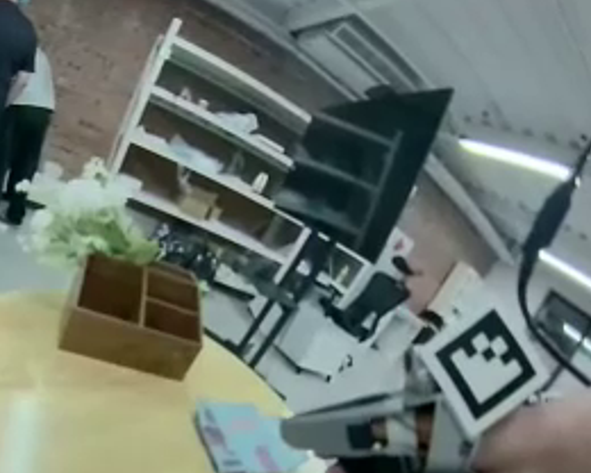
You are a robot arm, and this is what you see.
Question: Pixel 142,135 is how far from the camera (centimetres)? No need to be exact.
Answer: The camera is 270cm from pixel 142,135.

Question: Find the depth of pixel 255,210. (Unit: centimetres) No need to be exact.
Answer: Depth: 384cm.

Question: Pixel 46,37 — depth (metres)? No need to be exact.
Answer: About 2.46m.

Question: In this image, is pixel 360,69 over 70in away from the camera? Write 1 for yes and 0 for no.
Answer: 1

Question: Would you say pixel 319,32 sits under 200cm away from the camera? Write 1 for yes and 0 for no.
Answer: 0

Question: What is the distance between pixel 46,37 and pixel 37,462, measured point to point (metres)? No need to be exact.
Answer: It's about 3.59m.

